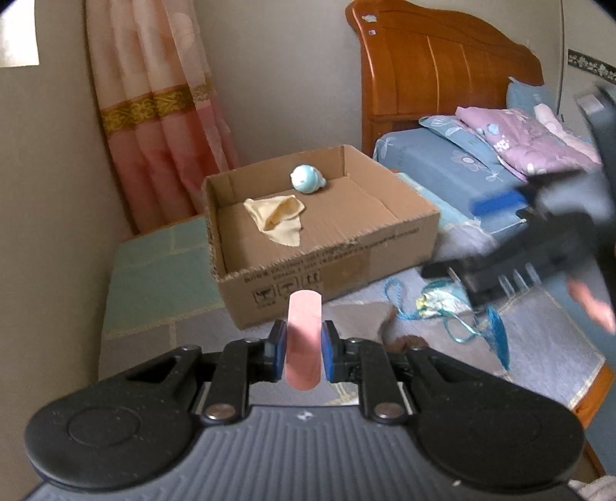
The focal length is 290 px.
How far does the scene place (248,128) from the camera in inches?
41.41

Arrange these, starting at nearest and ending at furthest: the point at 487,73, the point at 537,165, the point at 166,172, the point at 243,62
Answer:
the point at 166,172 < the point at 537,165 < the point at 243,62 < the point at 487,73

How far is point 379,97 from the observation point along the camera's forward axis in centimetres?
98.1

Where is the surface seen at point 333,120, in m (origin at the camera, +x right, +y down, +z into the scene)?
(0.131, -0.622, 1.168)

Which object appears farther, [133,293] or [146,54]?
[146,54]

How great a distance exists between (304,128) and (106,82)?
84.9 cm

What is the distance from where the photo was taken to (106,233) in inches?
17.97

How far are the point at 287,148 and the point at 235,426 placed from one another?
123.8 cm

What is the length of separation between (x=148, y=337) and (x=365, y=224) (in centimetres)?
31.8

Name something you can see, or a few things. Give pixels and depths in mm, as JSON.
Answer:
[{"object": "purple folded quilt", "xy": [531, 135], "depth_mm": 814}, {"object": "wooden headboard", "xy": [435, 65], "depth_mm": 991}, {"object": "curtain", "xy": [154, 108], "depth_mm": 542}, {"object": "pale blue plush toy", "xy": [307, 179], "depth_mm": 443}, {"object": "open cardboard box", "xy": [327, 254], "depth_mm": 271}, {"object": "cream cloth", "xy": [278, 216], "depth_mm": 401}]

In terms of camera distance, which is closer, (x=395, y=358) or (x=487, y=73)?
(x=395, y=358)

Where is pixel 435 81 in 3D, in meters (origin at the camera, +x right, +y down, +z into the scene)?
(0.596, -0.810, 1.023)

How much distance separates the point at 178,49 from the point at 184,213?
428 millimetres

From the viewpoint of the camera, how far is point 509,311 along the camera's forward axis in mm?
273

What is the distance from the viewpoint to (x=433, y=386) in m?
0.067

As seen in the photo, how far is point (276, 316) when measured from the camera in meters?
0.301

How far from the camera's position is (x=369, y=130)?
43.49 inches

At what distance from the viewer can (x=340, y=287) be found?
31.0cm
